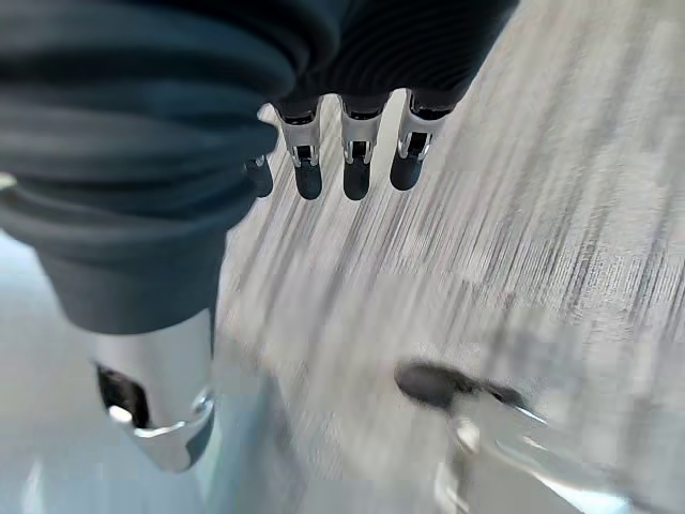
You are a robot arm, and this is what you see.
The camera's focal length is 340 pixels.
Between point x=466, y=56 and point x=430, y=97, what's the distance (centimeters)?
1.9

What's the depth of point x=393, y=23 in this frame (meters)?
0.069

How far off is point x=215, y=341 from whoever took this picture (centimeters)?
73.0

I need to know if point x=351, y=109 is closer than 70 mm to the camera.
nope

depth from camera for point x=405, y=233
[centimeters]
61.7

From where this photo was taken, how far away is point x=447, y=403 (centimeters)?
53.5

